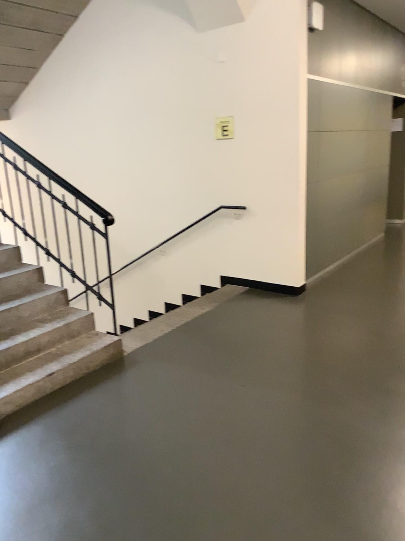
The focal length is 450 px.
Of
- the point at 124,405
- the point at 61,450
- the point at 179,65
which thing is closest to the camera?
the point at 61,450

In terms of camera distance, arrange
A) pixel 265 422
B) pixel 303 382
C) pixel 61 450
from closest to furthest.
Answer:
pixel 61 450 < pixel 265 422 < pixel 303 382

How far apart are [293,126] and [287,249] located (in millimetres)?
1174

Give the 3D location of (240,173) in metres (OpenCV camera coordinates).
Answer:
(0.40, -0.93, 4.59)

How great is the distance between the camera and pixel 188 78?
472cm

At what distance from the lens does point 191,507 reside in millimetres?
1912

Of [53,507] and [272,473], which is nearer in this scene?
[53,507]

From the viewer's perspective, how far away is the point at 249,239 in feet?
15.5

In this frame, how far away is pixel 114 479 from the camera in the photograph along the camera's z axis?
6.84 ft

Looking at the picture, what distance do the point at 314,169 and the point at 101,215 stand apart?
263 cm

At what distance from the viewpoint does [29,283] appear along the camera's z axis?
3.65 metres

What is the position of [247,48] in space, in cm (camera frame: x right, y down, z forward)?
(43, -203, 422)

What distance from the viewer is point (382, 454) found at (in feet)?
7.17

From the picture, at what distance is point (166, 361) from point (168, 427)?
815 mm

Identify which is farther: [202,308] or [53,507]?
[202,308]

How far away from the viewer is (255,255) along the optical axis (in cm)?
473

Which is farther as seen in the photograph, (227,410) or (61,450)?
(227,410)

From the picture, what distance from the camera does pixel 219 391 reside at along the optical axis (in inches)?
111

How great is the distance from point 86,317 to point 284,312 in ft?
5.75

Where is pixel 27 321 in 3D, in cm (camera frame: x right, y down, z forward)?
(-128, 42, 330)

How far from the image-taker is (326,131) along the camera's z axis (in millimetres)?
4973

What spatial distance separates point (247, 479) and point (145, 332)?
6.24 ft

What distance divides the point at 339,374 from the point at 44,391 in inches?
75.4
